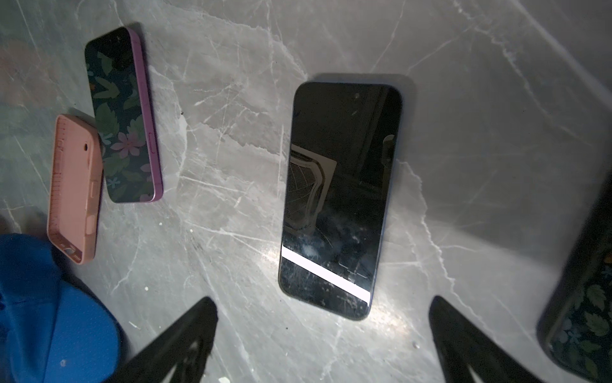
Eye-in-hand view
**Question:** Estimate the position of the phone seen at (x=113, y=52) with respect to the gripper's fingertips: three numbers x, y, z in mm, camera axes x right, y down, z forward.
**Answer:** (-184, -162, 97)

